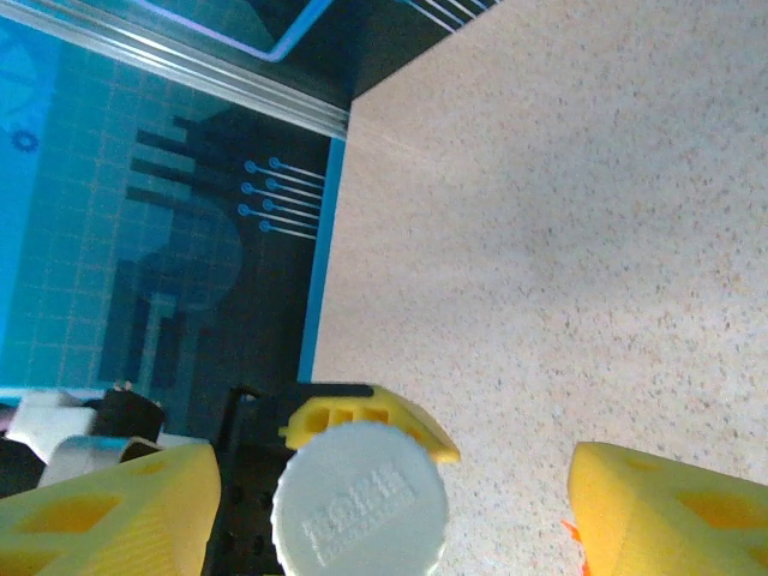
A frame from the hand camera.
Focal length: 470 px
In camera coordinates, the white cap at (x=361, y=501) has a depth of 119 millimeters.
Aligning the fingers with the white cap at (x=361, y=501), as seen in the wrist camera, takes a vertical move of 28 millimeters down.
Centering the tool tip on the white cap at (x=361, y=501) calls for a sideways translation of 8 millimeters to the left.
